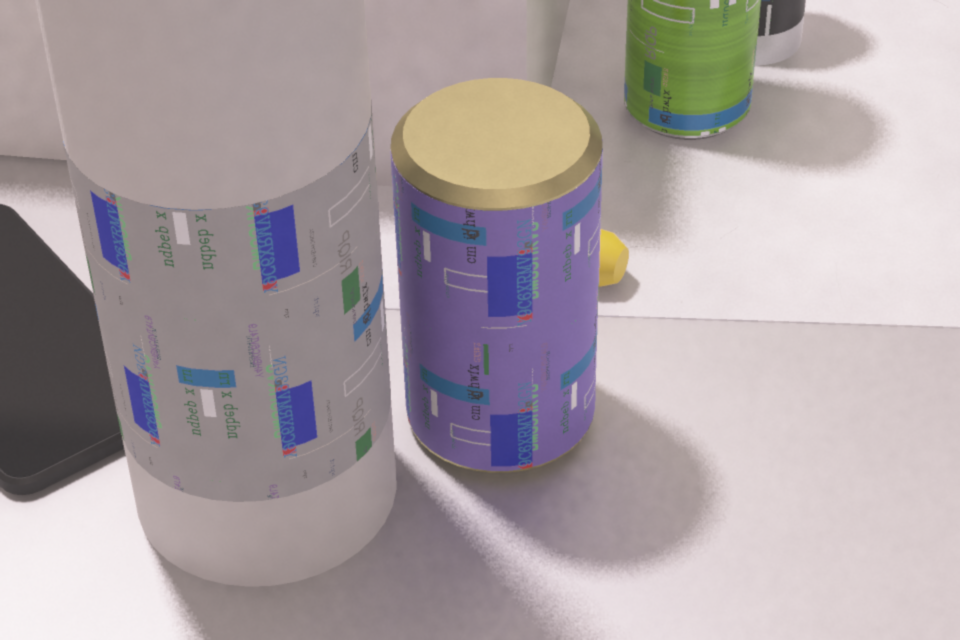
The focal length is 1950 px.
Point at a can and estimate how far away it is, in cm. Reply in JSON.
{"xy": [498, 271], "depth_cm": 59.8}
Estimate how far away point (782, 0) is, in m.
0.82
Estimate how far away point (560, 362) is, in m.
0.63
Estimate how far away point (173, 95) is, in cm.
49.9
